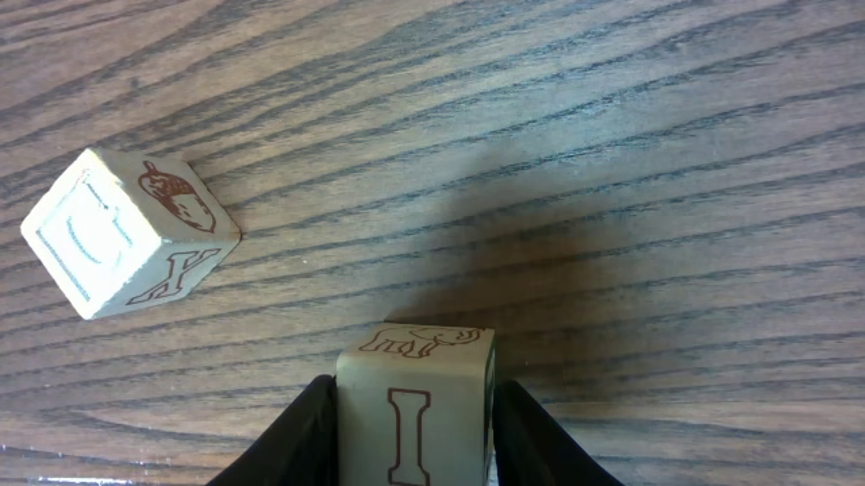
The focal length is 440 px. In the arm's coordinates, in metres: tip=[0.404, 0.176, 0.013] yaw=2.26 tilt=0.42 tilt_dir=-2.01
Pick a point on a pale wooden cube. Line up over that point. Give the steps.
Pale wooden cube: at (130, 231)
Going straight down, the gripper lands at: (427, 401)
Offset right in the picture ≈ -0.067 m
Offset up in the picture ≈ 0.037 m
Picture right, in the arm's axes = (cos(yaw), sin(yaw)) = (cos(2.26), sin(2.26)) = (-0.636, 0.772)
Picture up, in the arm's axes = (-sin(yaw), cos(yaw)) = (-0.772, -0.636)
Move = offset right * picture right + offset up * picture up = -0.067 * (-0.636, 0.772) + 0.037 * (-0.772, -0.636) = (0.014, -0.075) m
Goal = tip + move = (0.404, 0.176) + (0.014, -0.075) = (0.418, 0.101) m
Length of the move = sqrt(0.014^2 + (-0.075)^2) = 0.076 m
Lined up to begin with (within 0.02 m)? 0.076 >= 0.02, so no
